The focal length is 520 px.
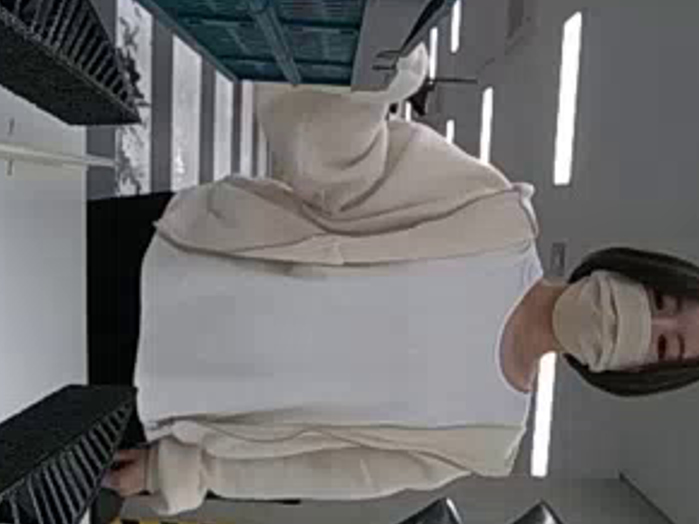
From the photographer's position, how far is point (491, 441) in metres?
0.79

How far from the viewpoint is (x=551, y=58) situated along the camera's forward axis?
4.40 metres

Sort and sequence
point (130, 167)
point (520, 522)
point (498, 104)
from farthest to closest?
point (498, 104) → point (130, 167) → point (520, 522)

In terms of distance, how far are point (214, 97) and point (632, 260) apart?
365.5 cm

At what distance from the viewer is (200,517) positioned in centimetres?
247.7

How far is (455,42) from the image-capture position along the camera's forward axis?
844.7cm

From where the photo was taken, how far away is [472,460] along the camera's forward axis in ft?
2.60

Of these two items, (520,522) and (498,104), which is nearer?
(520,522)

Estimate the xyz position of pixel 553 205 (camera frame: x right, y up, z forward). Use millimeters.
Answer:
(1619, 452, 4228)

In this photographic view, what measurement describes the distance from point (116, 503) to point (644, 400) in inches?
107.27

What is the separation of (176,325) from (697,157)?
8.874ft

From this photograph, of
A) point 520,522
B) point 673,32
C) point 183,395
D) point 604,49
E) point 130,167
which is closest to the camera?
point 183,395

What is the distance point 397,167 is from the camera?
710 millimetres

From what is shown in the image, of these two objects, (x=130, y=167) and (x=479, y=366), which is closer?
(x=479, y=366)

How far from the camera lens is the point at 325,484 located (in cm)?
79.1

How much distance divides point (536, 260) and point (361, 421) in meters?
0.36

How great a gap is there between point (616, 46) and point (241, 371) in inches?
138.61

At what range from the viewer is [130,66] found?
2.37 metres

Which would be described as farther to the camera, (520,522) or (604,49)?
(604,49)

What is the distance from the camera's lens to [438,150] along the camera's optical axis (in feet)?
2.41

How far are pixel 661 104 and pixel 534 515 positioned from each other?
223.3cm

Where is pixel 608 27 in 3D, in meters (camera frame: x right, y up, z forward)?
(1.672, 1.518, 3.414)

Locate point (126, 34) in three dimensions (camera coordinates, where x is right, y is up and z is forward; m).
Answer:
(-1.030, 1.048, 2.320)
